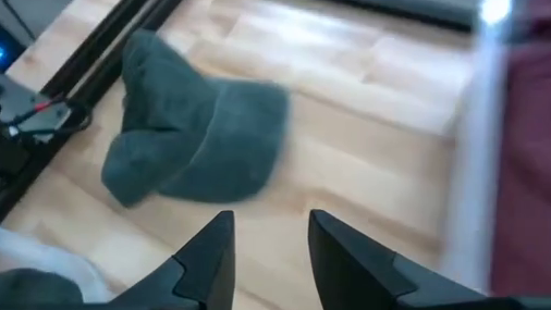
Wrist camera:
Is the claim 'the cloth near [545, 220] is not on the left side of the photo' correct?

yes

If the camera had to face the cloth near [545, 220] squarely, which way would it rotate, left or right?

right

